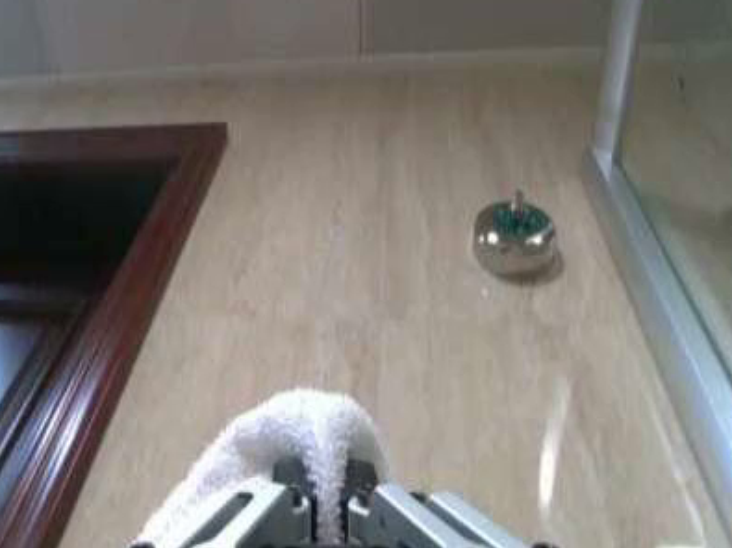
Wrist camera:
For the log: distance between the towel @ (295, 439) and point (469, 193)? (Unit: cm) 64.2 centimeters
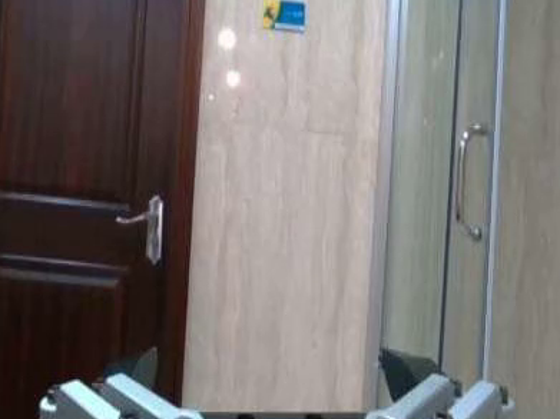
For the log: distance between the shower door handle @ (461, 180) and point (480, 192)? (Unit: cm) 4.3 centimeters
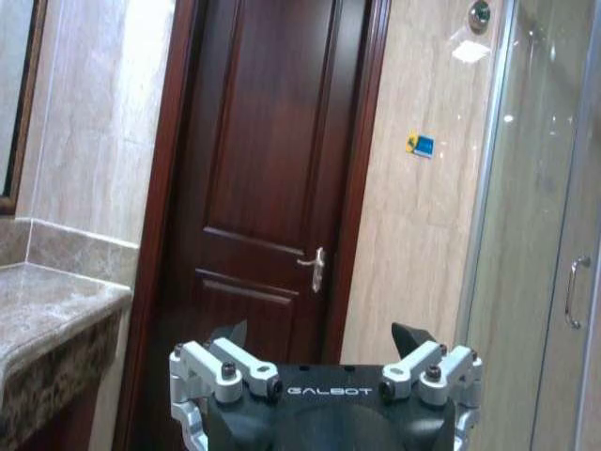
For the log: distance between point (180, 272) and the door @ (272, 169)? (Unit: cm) 49.4 centimeters
